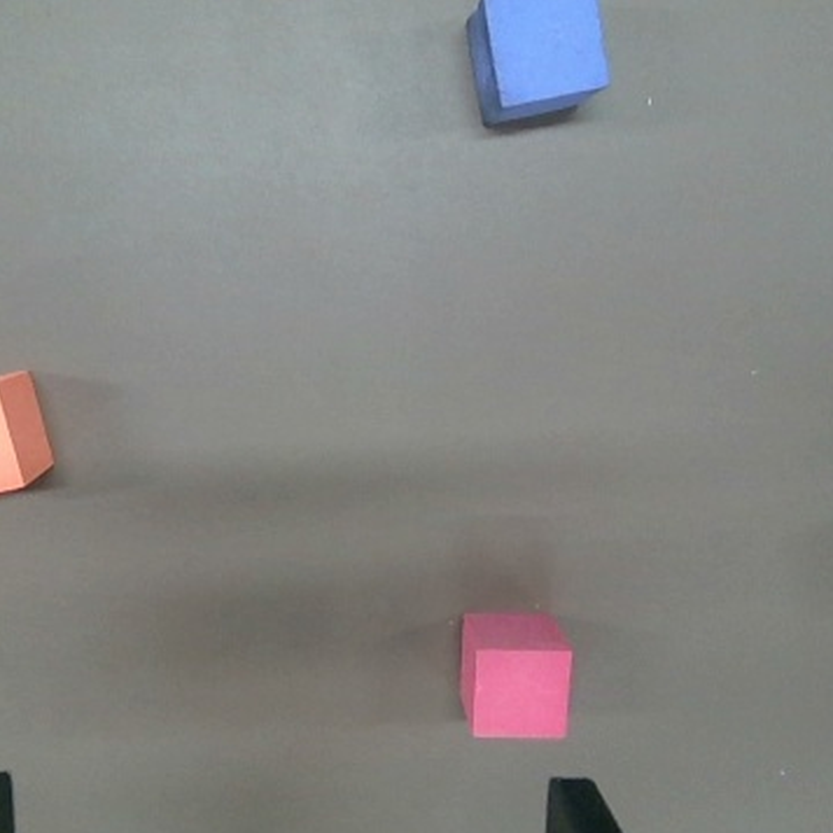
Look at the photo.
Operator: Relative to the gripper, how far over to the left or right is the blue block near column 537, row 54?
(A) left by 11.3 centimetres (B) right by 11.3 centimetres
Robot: (B) right by 11.3 centimetres
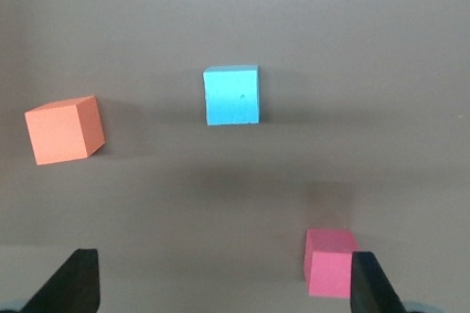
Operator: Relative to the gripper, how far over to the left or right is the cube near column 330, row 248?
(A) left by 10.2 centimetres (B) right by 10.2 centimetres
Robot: (B) right by 10.2 centimetres
